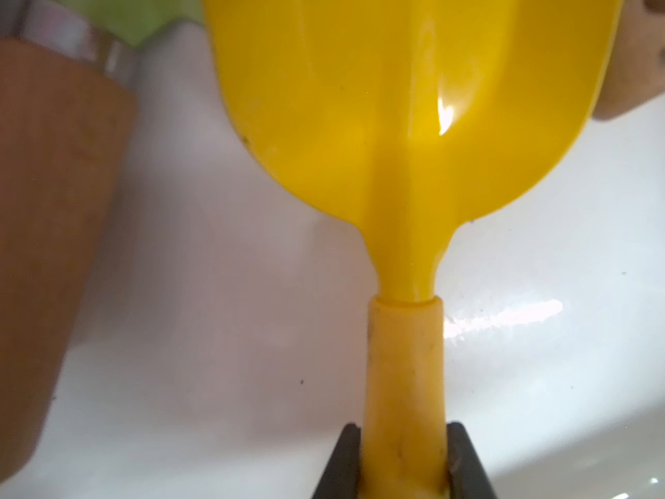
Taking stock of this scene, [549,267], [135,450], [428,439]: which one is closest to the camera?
[428,439]

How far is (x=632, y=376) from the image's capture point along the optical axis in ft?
0.318

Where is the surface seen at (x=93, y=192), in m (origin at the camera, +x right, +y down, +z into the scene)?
(-0.047, -0.011, 0.081)

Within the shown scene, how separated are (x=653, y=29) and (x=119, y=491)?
0.173 metres

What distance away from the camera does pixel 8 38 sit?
0.074 metres

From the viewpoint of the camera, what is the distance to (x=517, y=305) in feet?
0.313

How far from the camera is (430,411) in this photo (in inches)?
2.73

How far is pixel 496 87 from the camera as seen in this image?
0.070 m

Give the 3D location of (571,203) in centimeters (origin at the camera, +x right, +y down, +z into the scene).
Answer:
(6.8, -1.2, 8.8)

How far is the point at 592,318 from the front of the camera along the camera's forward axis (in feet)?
0.308

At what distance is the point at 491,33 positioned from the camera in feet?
0.217

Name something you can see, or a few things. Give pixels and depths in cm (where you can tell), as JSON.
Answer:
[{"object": "shovel", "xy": [405, 80]}, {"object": "wooden handle", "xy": [9, 267], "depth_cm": 7.6}]

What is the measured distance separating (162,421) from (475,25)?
4.98 inches

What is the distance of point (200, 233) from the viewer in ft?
0.324

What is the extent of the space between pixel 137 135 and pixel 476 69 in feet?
0.265

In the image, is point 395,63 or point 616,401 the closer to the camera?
point 395,63

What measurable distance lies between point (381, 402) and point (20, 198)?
0.076m

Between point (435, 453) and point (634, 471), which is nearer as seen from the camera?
point (435, 453)
